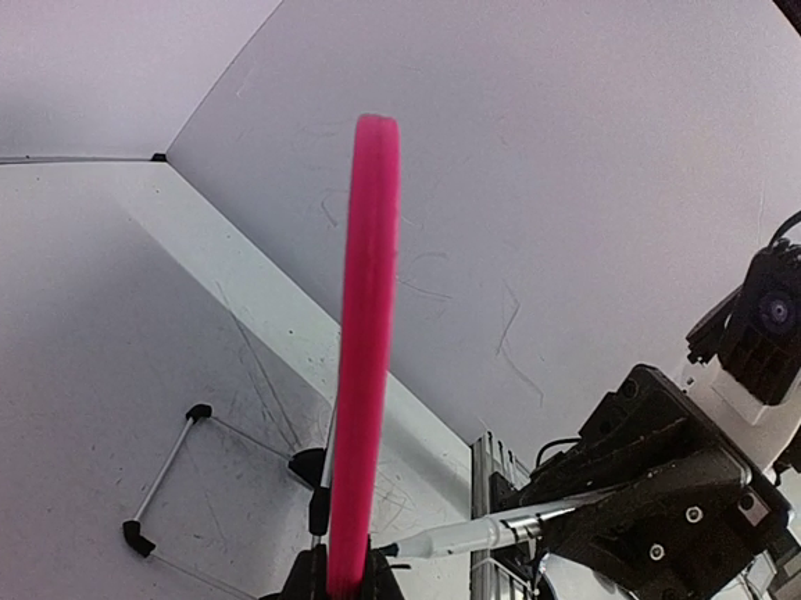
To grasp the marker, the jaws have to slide right.
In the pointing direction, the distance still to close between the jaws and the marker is 2 centimeters.
